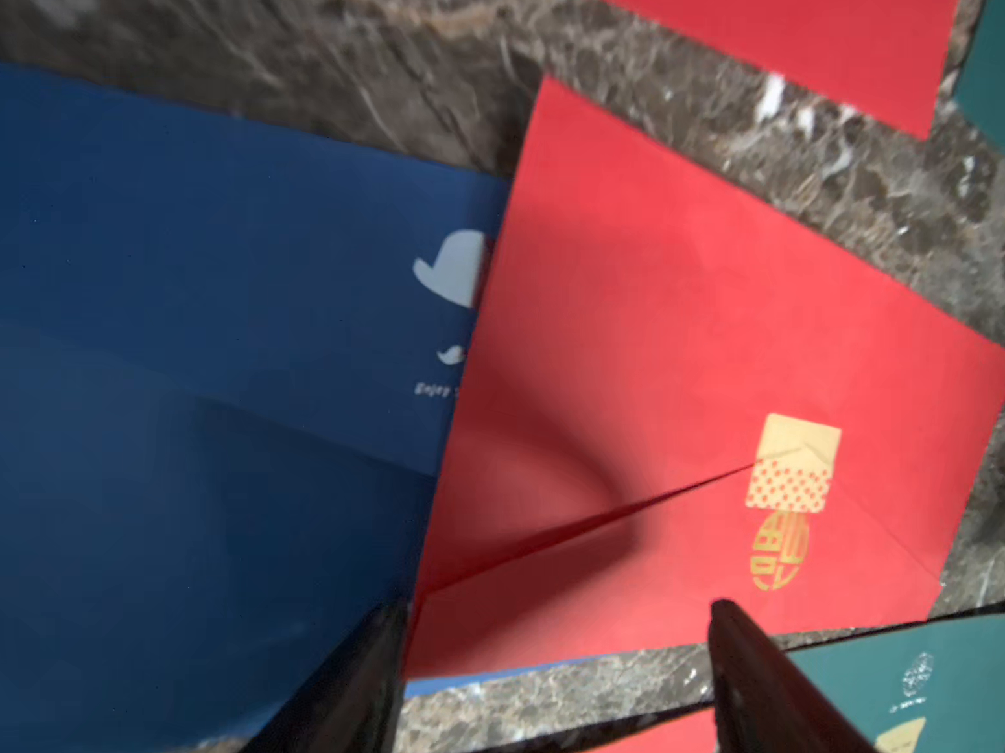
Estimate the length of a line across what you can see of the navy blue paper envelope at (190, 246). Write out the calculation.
Real span ≈ 4.0 cm
Endpoints: (159, 372), (223, 116)
Span in the image = √((223 - 159)² + (372 - 116)²) = 264 px
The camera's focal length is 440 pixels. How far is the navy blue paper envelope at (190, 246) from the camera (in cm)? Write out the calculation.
Distance from the camera = focal length × real span / span in the image = 440 × 4.0 / 264 = 6.7 cm
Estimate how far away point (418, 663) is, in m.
0.096
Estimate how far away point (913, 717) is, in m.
0.198
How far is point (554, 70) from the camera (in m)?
0.089
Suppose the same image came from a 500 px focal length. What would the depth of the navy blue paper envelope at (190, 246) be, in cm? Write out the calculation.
Distance from the camera = focal length × real span / span in the image = 500 × 4.0 / 264 = 7.6 cm
